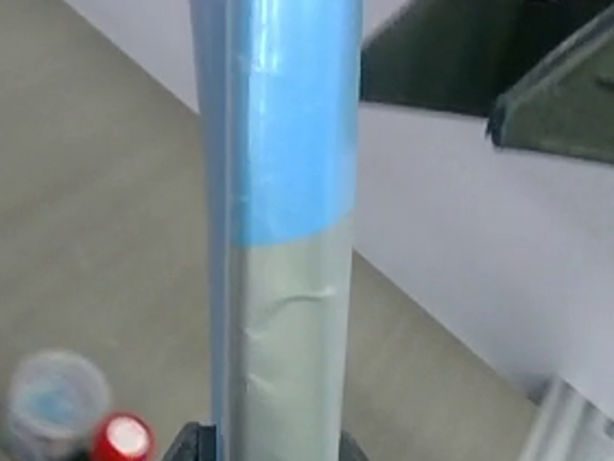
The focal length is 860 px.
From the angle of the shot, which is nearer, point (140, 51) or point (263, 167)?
point (263, 167)

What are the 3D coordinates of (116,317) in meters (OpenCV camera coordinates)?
(-0.143, 0.066, 0.640)

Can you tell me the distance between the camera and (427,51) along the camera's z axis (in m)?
0.320

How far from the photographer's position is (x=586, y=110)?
0.833 feet

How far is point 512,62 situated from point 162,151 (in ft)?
1.635

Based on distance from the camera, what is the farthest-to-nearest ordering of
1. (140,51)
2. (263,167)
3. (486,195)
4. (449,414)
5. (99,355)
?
(140,51), (486,195), (449,414), (99,355), (263,167)

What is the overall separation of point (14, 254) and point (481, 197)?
16.70 inches

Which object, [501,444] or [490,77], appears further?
[501,444]

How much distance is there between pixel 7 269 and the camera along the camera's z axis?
619 mm

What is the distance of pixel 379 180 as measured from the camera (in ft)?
2.794

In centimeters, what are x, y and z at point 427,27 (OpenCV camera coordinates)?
(4.3, -7.2, 31.7)

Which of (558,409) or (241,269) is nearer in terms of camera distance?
(241,269)

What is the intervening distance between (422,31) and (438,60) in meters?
0.013

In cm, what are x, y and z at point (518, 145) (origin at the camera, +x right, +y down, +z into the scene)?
(5.9, -2.3, 24.6)

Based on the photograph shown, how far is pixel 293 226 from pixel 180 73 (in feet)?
2.634

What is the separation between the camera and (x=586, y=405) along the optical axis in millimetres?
855

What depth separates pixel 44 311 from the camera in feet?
2.008

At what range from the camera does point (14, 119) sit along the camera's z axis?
0.728 meters

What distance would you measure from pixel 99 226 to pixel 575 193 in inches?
16.34

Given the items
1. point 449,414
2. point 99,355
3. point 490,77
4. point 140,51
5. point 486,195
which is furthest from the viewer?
point 140,51

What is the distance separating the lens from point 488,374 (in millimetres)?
814

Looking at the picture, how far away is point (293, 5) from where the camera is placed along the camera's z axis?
0.242 ft
